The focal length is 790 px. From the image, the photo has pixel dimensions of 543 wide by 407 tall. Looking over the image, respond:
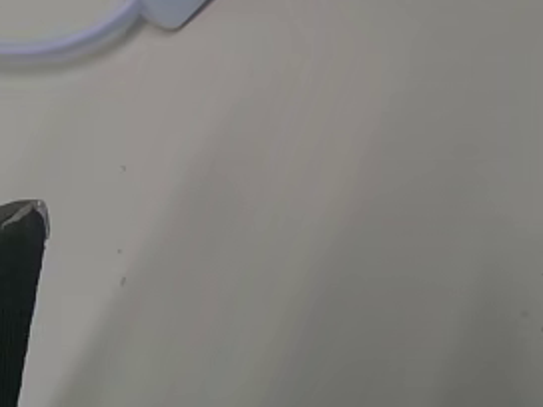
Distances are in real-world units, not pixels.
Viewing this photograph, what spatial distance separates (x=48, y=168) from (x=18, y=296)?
108 mm

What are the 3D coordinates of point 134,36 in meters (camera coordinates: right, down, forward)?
(-0.037, -0.046, 0.213)

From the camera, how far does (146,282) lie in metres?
0.18

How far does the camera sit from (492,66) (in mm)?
189

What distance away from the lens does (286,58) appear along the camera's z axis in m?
0.20

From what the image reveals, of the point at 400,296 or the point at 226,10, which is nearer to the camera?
the point at 400,296

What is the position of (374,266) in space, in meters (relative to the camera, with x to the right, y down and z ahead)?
(0.022, 0.013, 0.170)

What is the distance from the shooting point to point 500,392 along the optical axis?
150 millimetres

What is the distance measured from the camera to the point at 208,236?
0.18 m

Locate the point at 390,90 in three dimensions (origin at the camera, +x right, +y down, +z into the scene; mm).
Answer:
(29, -28, 191)

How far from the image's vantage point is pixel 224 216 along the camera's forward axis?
0.599 feet

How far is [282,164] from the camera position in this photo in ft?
0.61

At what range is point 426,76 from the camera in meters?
0.19

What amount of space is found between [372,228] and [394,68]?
0.04 m

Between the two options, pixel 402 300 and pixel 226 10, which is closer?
pixel 402 300

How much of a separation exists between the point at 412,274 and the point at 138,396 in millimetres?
62

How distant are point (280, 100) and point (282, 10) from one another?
2.9 centimetres

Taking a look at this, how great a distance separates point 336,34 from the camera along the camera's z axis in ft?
0.66

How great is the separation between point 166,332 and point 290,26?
8.6cm

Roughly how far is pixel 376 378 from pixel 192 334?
1.57 inches
